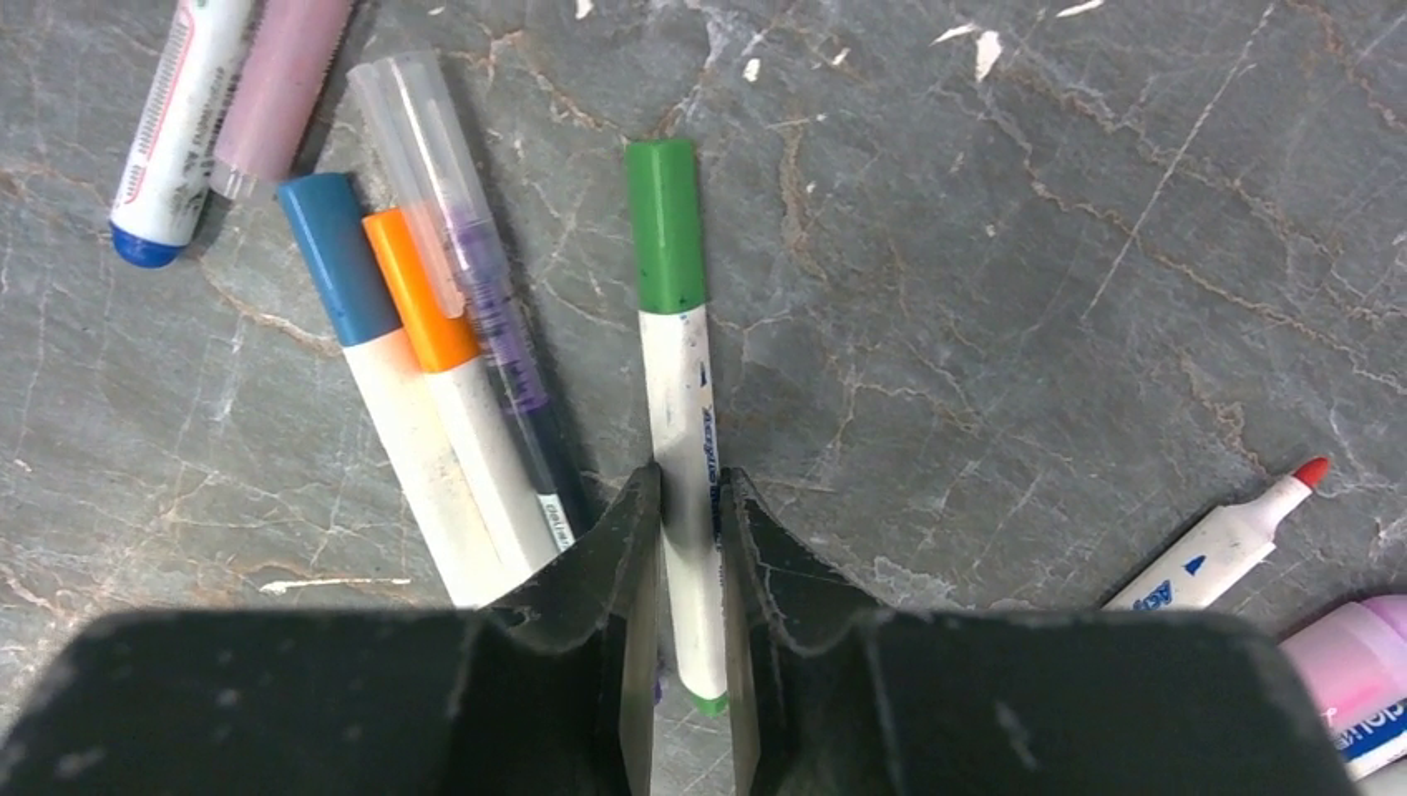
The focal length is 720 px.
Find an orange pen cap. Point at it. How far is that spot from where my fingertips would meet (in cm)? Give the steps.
Where the fingertips would meet: at (692, 481), depth ≈ 15.0 cm
Orange pen cap: at (442, 335), depth ≈ 13.3 cm
Forward = object depth − fingertip depth = 13.3 − 15.0 = -1.7 cm
Right of the fingertips ≈ -4.6 cm
Down from the fingertips ≈ -2.9 cm
Distance = √(forward² + right² + down²) = √((-1.7)² + (-4.6)² + (-2.9)²) = 5.7 cm
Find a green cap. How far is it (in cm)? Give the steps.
Pixel: (661, 183)
Edge pixels: (658, 142), (674, 312)
Size in the image = √((674 − 658)² + (312 − 142)²) = 171 px
Actual size ≈ 3.0 cm
Distance = focal length × actual size ÷ size in the image = 720 × 3.0 ÷ 171 = 12.6 cm
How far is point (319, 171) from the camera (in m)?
0.132
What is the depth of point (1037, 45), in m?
0.128
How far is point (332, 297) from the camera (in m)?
0.130
